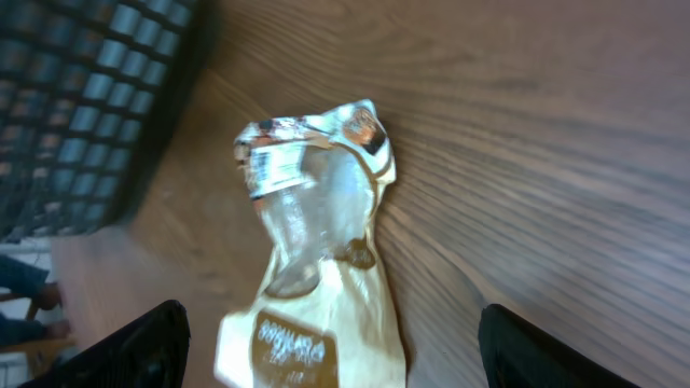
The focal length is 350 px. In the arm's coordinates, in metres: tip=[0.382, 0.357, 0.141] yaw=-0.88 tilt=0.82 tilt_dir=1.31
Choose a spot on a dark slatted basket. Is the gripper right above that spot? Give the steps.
Dark slatted basket: at (101, 57)
Spot straight below the gripper: (466, 291)
Gap right in the picture ≈ -0.317 m
Gap up in the picture ≈ 0.216 m
Picture right, in the arm's axes = (cos(yaw), sin(yaw)) = (cos(-0.88), sin(-0.88)) = (0.637, -0.771)
Picture up, in the arm's axes = (-sin(yaw), cos(yaw)) = (0.771, 0.637)
Move = gap right × picture right + gap up × picture up = -0.317 × (0.637, -0.771) + 0.216 × (0.771, 0.637) = (-0.035, 0.382) m
New position = tip + move = (0.382, 0.357) + (-0.035, 0.382) = (0.347, 0.739) m
Distance to move = √((-0.035)² + 0.382²) = 0.384 m
Lined up (within 0.02 m)? 0.384 ≥ 0.02, so no
